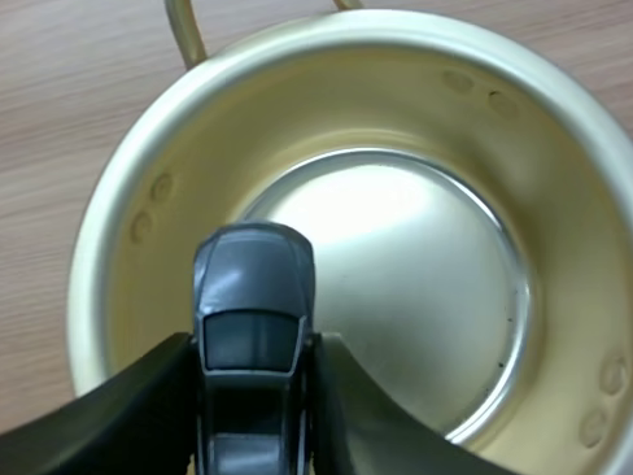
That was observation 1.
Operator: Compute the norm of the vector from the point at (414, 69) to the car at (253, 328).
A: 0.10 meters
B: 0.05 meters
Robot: A
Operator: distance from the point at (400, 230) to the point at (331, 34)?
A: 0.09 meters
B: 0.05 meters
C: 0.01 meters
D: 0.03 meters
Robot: A
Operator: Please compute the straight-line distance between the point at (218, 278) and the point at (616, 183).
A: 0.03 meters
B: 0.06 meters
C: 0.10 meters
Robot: C
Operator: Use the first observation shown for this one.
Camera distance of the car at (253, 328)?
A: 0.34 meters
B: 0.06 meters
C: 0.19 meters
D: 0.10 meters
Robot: D
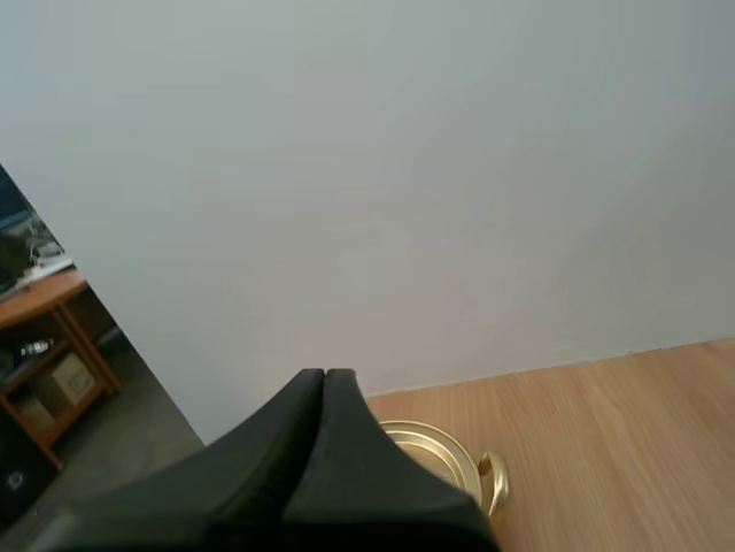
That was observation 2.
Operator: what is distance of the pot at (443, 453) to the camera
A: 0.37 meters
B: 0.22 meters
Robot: A
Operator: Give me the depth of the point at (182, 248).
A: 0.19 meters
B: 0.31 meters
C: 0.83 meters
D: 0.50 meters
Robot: D
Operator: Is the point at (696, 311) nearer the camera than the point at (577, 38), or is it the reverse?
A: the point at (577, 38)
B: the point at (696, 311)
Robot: A
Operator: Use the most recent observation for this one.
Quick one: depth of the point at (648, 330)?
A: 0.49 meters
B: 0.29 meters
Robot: A
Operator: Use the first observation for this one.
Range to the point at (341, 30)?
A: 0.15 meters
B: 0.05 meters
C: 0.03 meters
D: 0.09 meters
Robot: A
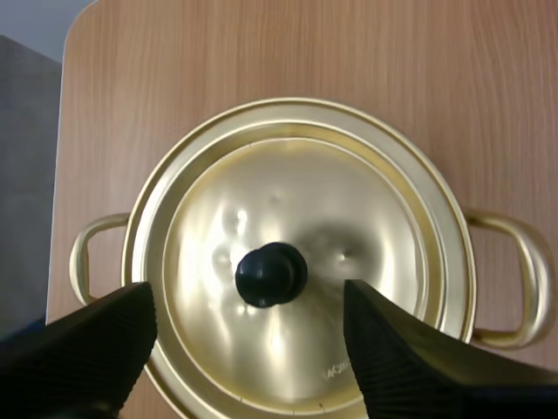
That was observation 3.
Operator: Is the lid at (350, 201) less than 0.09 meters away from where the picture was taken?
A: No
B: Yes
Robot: A
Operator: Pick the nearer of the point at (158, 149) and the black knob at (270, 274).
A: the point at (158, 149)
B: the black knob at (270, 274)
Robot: B
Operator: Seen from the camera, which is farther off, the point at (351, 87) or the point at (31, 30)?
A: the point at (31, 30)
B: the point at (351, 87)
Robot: A
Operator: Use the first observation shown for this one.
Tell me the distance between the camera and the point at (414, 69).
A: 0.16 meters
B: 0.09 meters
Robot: A
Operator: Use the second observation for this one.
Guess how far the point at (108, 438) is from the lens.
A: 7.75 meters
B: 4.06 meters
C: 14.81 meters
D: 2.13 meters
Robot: D
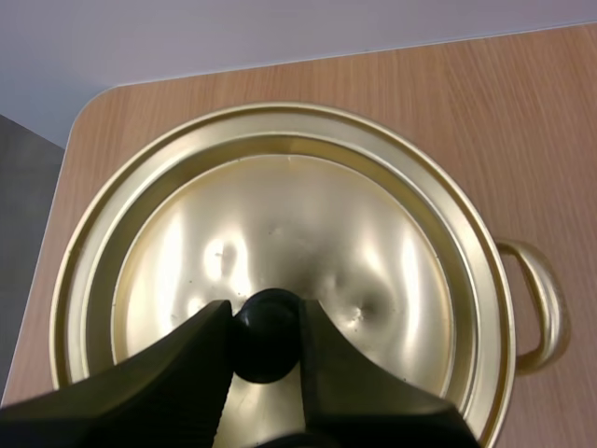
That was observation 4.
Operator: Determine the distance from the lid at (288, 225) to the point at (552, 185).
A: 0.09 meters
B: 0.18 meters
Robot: B
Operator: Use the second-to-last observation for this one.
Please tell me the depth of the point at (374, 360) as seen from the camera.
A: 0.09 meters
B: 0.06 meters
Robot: A
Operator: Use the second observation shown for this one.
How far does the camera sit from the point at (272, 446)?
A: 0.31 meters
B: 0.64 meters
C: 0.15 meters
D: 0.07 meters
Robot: D
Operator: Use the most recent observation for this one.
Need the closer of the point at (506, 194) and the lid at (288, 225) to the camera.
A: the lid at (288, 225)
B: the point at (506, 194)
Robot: A
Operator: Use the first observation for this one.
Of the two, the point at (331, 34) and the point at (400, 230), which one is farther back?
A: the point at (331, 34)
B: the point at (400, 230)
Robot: B
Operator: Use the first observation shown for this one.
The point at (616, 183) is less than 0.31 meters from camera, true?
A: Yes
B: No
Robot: A
